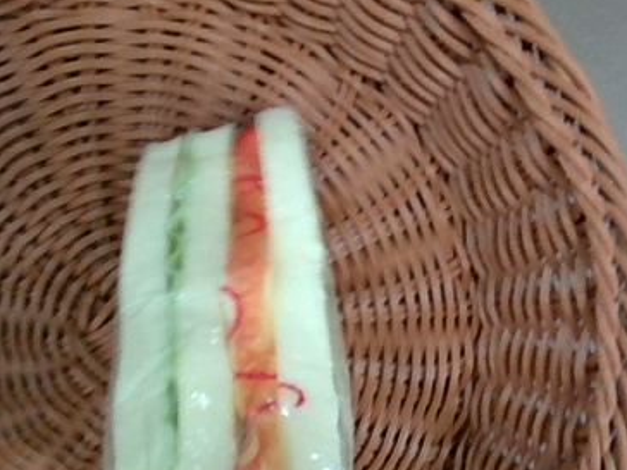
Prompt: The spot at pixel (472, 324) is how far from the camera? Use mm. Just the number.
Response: 222

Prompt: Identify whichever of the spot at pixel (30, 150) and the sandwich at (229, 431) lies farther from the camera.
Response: spot at pixel (30, 150)

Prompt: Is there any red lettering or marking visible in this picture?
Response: Yes, red markings are visible

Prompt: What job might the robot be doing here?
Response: Picking up or placing packaged food

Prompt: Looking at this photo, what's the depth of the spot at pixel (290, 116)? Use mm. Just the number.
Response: 188

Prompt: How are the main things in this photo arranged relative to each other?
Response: The wrapped sandwich is in the wicker basket

